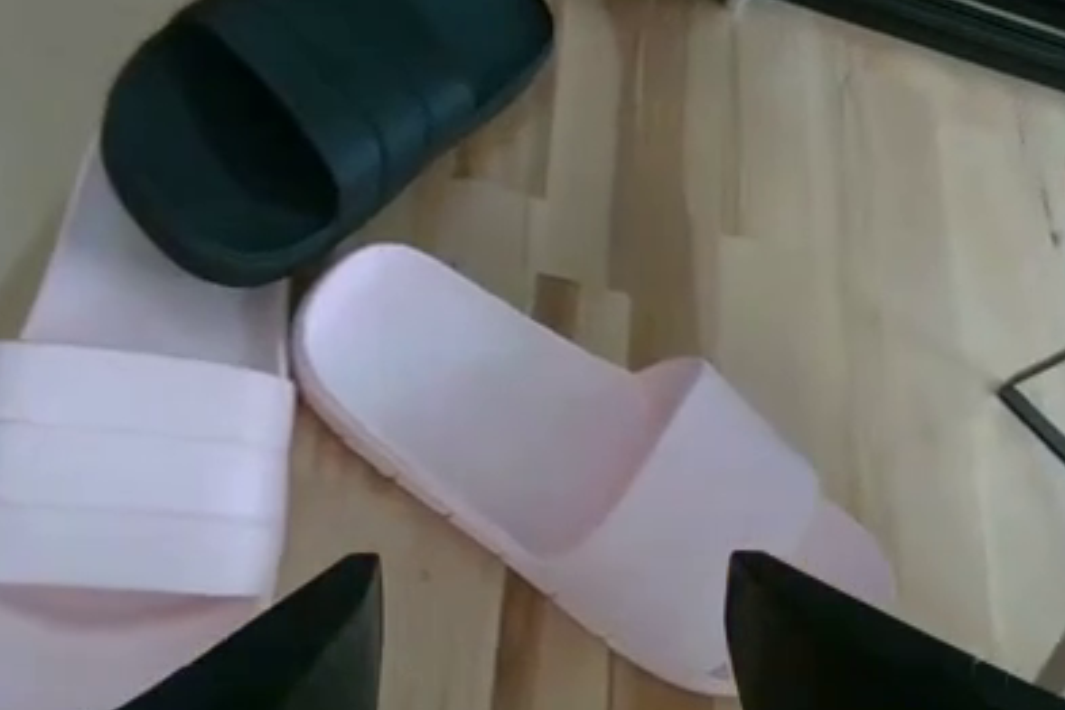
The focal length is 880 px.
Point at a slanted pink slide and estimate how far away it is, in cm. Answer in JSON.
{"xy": [613, 472], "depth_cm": 30.3}
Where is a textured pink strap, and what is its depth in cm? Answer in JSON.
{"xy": [120, 472], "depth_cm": 26.3}
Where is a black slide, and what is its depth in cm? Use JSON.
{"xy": [337, 66], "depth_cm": 30.6}
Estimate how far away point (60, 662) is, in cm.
27.4
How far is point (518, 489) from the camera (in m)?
0.317
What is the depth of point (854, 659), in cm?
7.6
